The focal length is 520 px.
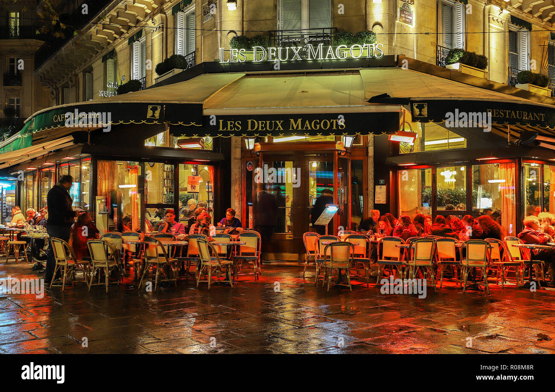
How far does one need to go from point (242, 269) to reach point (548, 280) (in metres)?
6.44

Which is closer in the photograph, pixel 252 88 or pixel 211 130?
pixel 211 130

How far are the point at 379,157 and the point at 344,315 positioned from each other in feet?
22.4

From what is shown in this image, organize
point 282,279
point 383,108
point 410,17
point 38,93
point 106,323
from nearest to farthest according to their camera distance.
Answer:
point 106,323
point 383,108
point 282,279
point 410,17
point 38,93

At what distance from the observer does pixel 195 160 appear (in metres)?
14.2

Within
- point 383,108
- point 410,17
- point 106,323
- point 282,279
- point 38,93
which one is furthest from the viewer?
point 38,93

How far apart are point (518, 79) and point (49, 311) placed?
44.3 feet

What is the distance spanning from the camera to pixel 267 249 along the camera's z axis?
12711 mm

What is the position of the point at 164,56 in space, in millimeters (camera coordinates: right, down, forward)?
(-3445, -4250, 15859)

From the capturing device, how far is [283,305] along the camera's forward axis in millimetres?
7676

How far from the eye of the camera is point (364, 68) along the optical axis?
12594mm

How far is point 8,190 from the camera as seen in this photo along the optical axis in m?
27.8

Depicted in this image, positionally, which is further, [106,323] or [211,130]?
[211,130]

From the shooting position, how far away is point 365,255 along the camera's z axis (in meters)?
9.98

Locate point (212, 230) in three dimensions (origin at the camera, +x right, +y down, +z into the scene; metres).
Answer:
(-1.32, 0.70, 10.59)

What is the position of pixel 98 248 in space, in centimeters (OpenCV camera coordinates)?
(-310, 92, 906)

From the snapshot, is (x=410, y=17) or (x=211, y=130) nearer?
(x=211, y=130)

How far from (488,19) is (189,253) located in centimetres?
1071

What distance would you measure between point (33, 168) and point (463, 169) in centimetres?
1401

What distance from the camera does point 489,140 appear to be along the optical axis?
11.9 meters

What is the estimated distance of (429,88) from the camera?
9648 mm

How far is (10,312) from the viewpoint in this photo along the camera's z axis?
278 inches

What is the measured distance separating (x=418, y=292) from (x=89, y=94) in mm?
17158
